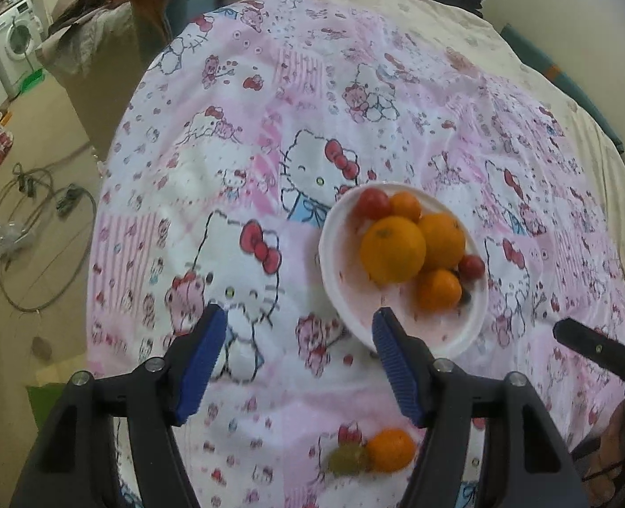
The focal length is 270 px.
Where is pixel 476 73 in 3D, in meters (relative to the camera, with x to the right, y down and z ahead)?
(0.385, -0.404, 0.440)

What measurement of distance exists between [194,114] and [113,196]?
13.1cm

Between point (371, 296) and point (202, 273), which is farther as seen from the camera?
point (371, 296)

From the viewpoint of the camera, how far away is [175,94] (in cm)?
26.0

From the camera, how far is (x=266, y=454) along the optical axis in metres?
0.17

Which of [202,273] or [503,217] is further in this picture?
[503,217]

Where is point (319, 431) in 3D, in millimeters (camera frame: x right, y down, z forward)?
(8, 146, 191)

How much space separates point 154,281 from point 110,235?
8.3 centimetres

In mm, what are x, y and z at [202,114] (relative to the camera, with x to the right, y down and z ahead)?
(-124, -159, 267)

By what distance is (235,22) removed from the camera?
0.29 metres

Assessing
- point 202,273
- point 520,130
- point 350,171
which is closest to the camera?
point 202,273

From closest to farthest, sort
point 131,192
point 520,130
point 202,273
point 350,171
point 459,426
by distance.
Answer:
point 459,426
point 202,273
point 131,192
point 350,171
point 520,130

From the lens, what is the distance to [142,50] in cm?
25.9

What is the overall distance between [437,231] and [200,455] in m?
0.28

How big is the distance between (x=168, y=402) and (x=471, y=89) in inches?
26.02

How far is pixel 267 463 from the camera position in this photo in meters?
0.16

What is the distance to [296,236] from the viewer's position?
251 millimetres

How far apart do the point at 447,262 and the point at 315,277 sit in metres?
0.13

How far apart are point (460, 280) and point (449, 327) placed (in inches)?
2.23

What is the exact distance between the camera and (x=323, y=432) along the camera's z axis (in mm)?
192

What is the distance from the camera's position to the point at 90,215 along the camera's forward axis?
0.69m

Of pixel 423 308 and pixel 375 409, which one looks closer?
pixel 375 409

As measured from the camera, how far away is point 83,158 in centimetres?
76.1
